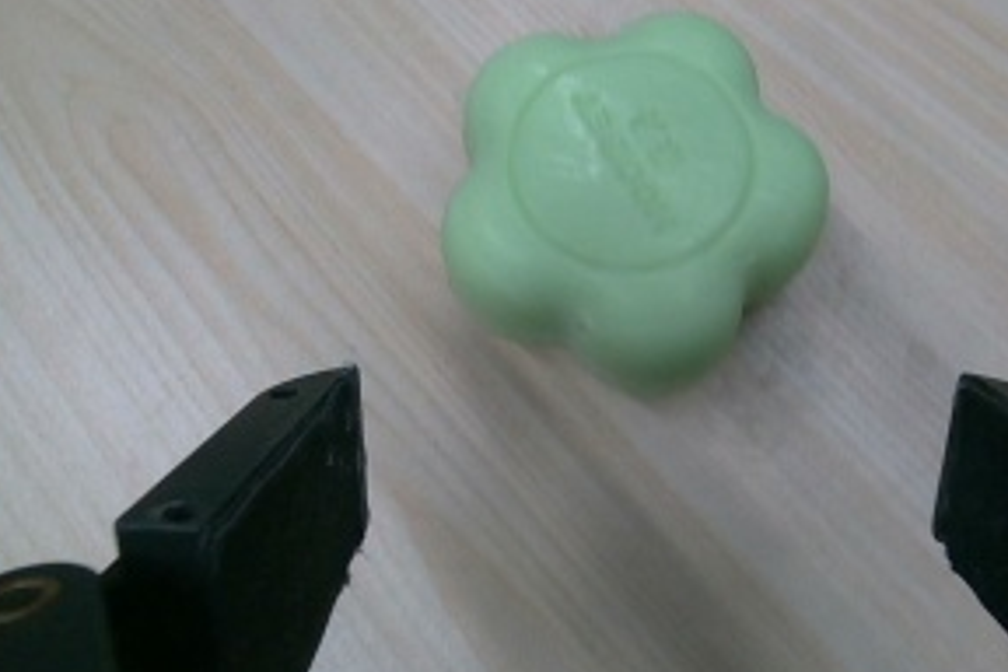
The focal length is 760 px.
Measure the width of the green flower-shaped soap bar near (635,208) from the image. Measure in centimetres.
about 6.0 cm
